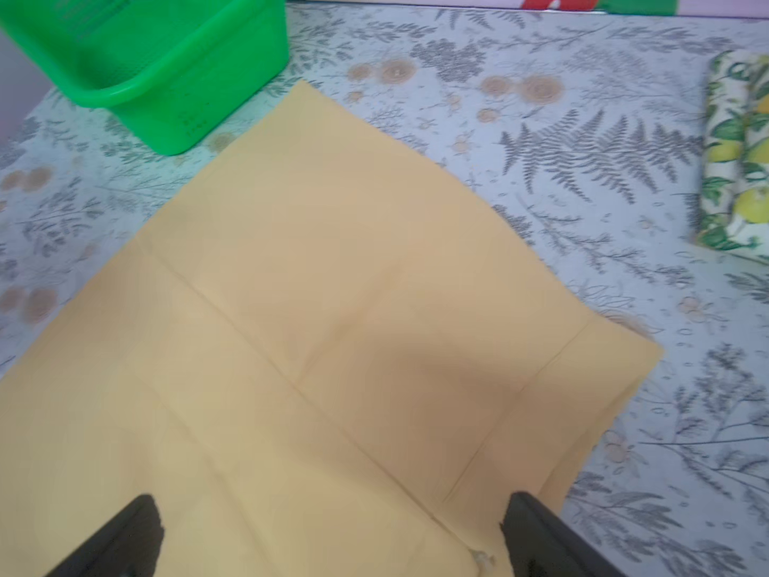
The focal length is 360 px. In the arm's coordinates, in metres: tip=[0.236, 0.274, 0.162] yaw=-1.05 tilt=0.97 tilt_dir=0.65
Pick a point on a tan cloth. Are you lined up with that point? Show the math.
Tan cloth: at (327, 365)
Spot straight below the gripper: (378, 519)
Gap right in the image ≈ -0.034 m
Gap up in the image ≈ 0.098 m
Image right, in the arm's axes = (cos(yaw), sin(yaw)) = (cos(-1.05), sin(-1.05)) = (0.498, -0.867)
Image up, in the arm's axes = (-sin(yaw), cos(yaw)) = (0.867, 0.498)
Move = gap right · image right + gap up · image up = -0.034 · (0.498, -0.867) + 0.098 · (0.867, 0.498) = (0.068, 0.078) m
Goal = tip + move = (0.236, 0.274) + (0.068, 0.078) = (0.304, 0.352) m
Length of the move = √(0.068² + 0.078²) = 0.103 m
Lined up (within 0.02 m)? 0.103 ≥ 0.02, so no
